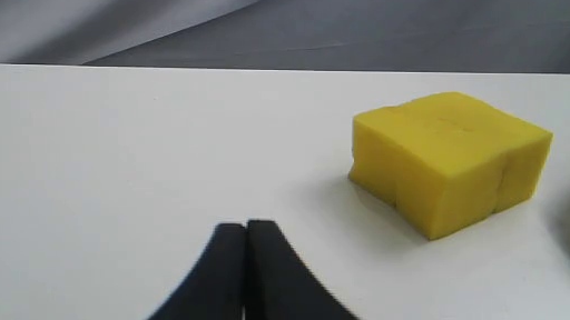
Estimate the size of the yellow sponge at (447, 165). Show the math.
Actual size ≈ 15.3 cm
Edge pixels: (353, 124), (524, 200)
Size in the image = √((524 - 353)² + (200 - 124)²) = 187 px
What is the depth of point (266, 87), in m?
0.643
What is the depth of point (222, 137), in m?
0.537
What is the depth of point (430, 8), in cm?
124.7
